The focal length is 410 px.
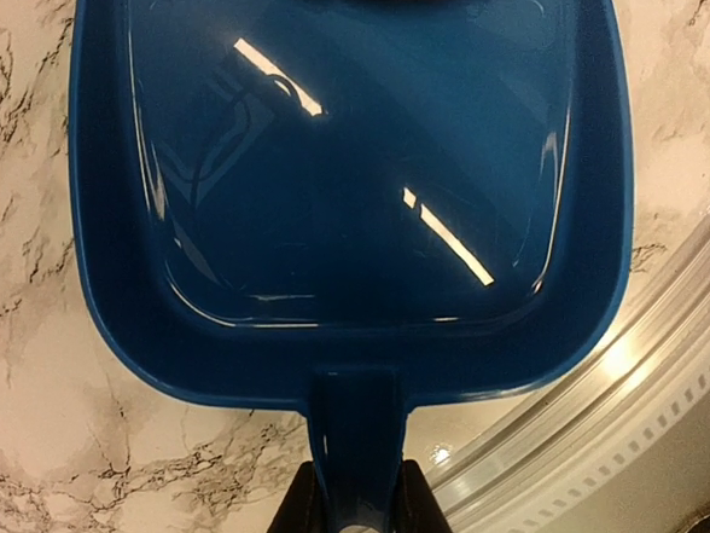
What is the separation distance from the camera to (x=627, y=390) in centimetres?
15.6

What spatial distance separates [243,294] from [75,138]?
53 mm

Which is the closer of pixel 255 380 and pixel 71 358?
pixel 255 380

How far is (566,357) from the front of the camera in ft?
0.247

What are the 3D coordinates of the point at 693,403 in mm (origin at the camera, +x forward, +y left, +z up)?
(173, -199, -80)

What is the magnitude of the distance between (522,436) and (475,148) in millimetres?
131

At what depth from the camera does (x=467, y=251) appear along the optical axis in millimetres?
95

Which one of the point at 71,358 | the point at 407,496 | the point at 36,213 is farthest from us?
the point at 71,358

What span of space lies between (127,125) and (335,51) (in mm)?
53

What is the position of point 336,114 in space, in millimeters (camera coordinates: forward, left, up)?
(87, 4, 34)

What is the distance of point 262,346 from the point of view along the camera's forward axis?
9.3 cm

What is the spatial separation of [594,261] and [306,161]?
69 millimetres

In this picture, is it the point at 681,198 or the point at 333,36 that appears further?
the point at 681,198

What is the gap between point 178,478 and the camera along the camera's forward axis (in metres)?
0.149

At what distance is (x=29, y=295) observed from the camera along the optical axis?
0.107 metres

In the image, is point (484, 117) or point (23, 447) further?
point (23, 447)

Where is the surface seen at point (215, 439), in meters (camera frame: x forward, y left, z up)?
(0.139, 0.053, -0.065)

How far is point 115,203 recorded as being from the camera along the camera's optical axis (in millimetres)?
83

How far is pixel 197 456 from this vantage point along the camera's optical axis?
0.143 metres

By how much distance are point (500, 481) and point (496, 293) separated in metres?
0.128

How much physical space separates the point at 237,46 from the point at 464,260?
7.3 centimetres

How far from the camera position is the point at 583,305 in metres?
0.082

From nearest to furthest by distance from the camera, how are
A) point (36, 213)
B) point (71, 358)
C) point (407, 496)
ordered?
1. point (407, 496)
2. point (36, 213)
3. point (71, 358)
